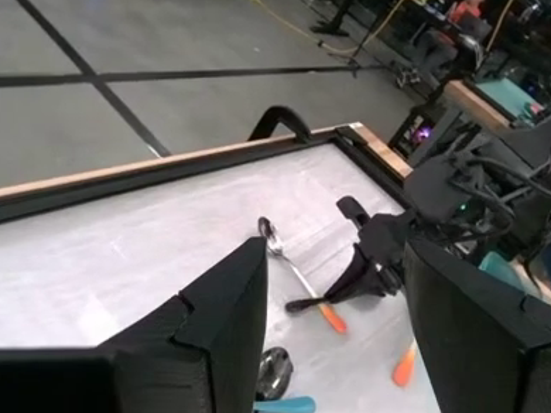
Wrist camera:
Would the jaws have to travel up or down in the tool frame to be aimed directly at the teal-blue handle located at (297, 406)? Down.
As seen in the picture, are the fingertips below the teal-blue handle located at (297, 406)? No.
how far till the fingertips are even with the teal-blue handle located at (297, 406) 22.7cm.
